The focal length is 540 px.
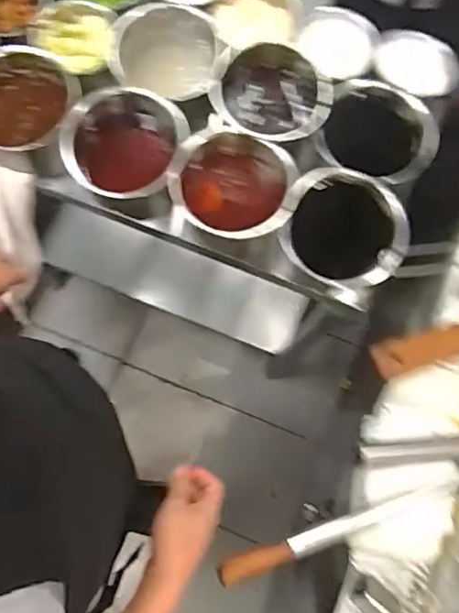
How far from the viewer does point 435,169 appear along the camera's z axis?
4.484 feet

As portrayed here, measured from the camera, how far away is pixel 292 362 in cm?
151.3

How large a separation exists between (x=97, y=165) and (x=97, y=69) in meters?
0.133

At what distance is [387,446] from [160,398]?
969mm

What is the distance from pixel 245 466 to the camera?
1.441m

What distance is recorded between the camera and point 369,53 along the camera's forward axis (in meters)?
0.827

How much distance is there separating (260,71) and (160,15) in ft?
0.532

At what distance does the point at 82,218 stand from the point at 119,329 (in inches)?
16.07

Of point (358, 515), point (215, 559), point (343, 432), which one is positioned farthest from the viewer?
point (343, 432)

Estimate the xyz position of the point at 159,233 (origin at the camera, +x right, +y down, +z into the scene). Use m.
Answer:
(-0.102, -0.106, 0.787)

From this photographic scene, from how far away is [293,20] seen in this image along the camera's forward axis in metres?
0.833

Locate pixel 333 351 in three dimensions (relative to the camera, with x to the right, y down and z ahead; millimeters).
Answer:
(284, 123, 1479)

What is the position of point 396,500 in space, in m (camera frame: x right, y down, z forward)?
(0.204, 0.239, 0.664)

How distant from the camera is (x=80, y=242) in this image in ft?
4.172

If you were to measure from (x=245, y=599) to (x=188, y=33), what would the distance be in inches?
44.69

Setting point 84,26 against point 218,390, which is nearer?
point 84,26

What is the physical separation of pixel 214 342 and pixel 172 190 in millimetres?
880

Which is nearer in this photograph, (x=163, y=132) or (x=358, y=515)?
(x=358, y=515)

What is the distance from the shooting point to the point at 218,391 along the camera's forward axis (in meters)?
1.539

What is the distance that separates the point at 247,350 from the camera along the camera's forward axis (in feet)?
5.058

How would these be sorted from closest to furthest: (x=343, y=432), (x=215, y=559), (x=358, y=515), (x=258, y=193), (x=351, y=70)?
1. (x=358, y=515)
2. (x=258, y=193)
3. (x=351, y=70)
4. (x=215, y=559)
5. (x=343, y=432)

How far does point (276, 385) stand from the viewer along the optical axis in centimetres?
151.8

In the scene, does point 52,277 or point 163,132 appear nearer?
point 163,132
